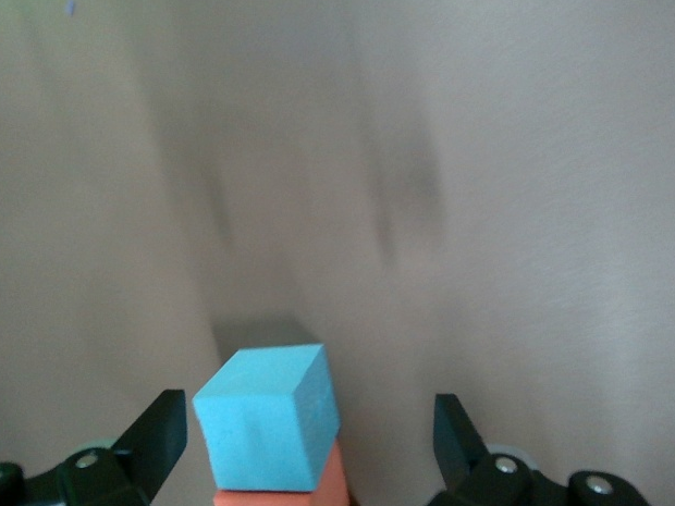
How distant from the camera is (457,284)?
237mm

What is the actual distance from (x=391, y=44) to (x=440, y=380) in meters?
0.191

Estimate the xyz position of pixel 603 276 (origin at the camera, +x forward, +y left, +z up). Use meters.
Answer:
(0.217, -0.138, -0.012)

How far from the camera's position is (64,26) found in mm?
262

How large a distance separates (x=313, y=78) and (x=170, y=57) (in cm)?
9.0

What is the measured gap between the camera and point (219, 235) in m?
0.268

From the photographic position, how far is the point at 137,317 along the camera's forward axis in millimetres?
300

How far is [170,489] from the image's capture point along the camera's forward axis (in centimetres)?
33.2

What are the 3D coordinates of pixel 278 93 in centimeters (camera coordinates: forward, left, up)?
(23.8, 3.3, 9.0)

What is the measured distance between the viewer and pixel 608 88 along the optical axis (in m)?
0.198

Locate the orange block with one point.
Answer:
(328, 493)

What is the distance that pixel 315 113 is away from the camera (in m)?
0.235

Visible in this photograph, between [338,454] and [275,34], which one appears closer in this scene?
[275,34]

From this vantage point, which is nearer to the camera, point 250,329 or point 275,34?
point 275,34

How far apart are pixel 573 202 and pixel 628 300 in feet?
0.195

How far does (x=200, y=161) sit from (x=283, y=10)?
0.323 ft

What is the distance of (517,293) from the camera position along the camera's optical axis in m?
0.230

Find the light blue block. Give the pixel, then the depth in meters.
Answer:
[268,419], 0.214 meters

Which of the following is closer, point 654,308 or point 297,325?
point 654,308
